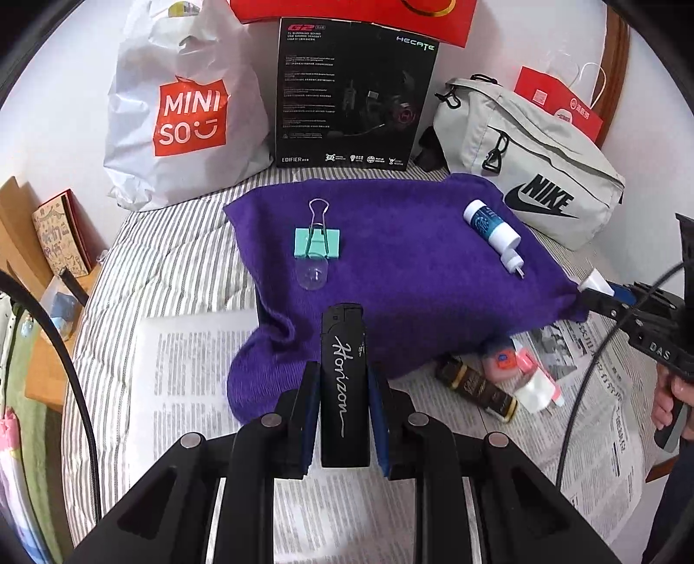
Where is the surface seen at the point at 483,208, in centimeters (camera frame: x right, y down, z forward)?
(17.6, -11.6, 28.6)

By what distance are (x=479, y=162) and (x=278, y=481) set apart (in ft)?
1.435

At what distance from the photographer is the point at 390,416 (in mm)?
81

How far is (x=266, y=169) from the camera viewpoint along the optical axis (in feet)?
1.162

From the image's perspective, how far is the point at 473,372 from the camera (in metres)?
0.188

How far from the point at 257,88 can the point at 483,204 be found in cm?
31.7

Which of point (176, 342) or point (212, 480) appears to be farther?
point (176, 342)

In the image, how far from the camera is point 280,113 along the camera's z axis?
283mm

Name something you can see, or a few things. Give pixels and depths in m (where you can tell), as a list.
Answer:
- purple towel (404,282): 0.241 m
- Miniso bag (182,113): 0.188 m
- dark tube (475,386): 0.181 m
- black box (351,96): 0.279 m
- newspaper (182,373): 0.170 m
- clear round cap (311,274)

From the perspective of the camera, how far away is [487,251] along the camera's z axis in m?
0.286

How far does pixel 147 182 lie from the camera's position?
0.790ft

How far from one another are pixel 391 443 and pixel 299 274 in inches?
7.17

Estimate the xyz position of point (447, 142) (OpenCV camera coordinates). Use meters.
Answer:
(0.174, -0.264, 0.362)

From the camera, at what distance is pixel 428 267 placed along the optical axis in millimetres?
257

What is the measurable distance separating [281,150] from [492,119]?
31.2cm

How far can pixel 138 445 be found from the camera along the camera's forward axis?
129 mm

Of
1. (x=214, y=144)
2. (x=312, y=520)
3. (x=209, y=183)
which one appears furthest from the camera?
(x=209, y=183)

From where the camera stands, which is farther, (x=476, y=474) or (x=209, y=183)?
(x=209, y=183)
